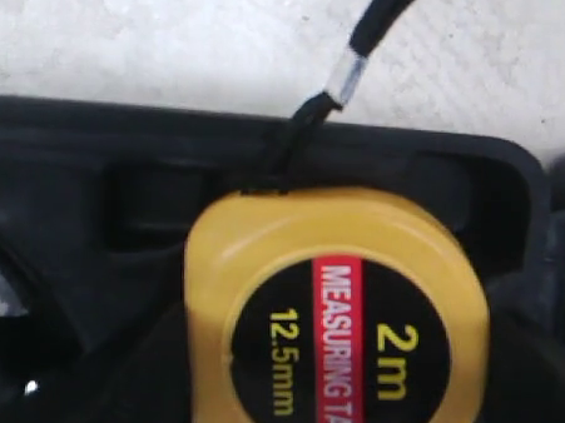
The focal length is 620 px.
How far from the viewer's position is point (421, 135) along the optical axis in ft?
0.414

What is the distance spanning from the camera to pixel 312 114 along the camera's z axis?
12.5 cm

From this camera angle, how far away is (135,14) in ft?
0.465

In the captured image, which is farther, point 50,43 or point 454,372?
point 50,43

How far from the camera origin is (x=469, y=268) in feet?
0.367

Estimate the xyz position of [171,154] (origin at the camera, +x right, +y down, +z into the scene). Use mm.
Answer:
(-21, -11, 120)

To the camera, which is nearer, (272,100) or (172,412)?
(172,412)

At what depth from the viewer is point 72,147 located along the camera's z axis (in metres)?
0.117

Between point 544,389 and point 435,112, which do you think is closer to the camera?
point 544,389

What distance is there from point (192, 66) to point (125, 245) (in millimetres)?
46

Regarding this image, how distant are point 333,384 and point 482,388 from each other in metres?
0.028

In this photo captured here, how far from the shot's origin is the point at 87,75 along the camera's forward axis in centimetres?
14.4

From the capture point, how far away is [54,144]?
11.7 centimetres

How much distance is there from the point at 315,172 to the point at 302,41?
39 millimetres

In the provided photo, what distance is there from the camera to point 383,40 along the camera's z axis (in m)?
0.148

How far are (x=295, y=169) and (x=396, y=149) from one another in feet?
0.070

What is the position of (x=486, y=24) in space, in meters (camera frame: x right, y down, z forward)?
(0.050, -0.046, 0.150)

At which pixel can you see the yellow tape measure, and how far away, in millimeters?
(340,339), 114 millimeters
